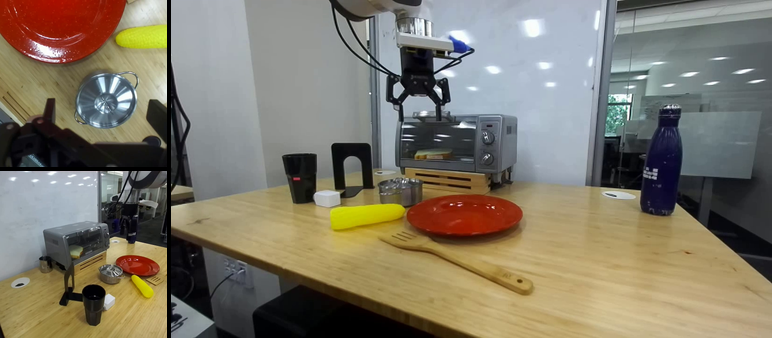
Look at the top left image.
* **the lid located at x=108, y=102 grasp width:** 0.119 m
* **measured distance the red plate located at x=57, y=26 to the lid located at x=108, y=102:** 0.181 m
